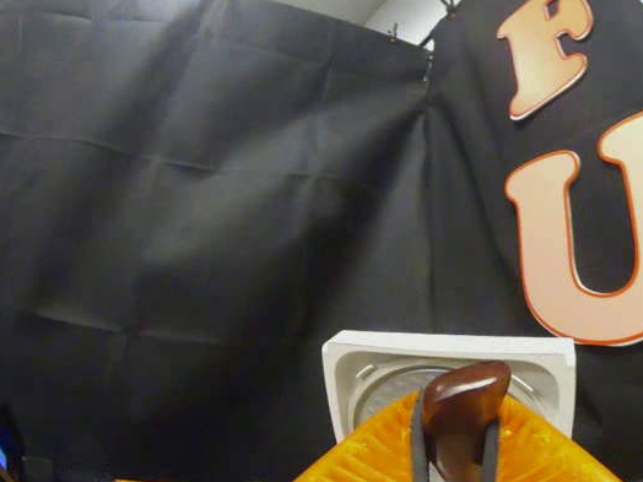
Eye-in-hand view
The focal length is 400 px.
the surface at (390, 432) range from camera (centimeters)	10.7
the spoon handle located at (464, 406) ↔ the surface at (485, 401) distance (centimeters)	0.6
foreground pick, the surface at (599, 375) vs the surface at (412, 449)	surface at (412, 449)
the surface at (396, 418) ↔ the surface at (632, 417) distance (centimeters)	22.0
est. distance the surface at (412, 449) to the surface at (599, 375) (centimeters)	22.2
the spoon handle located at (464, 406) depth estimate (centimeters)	9.7
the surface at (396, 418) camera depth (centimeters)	11.5
